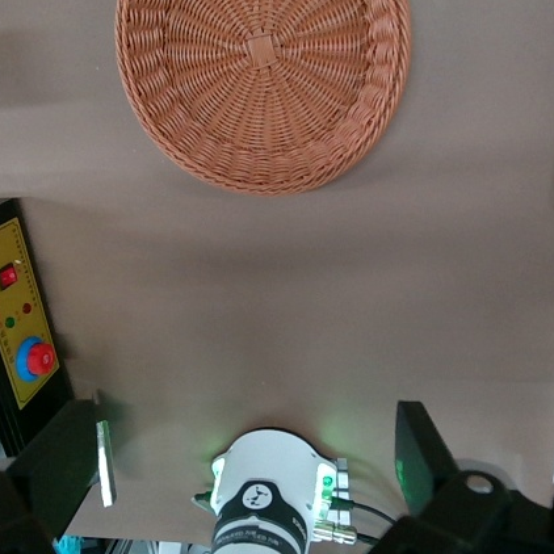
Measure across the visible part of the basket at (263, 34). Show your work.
Physical size ≈ 29.1 cm
Edges: (118, 59), (408, 59)
Size in pixels = 408 - 118 = 290 px
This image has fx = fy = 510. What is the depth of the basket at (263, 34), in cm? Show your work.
Distance = focal length · physical size / size in pixels = 510 · 29.1 / 290 = 51.2 cm
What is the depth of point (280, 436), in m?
0.71
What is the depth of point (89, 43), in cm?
56.9
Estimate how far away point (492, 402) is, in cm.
67.9
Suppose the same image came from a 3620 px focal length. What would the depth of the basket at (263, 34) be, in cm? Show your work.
Distance = focal length · physical size / size in pixels = 3620 · 29.1 / 290 = 363.2 cm
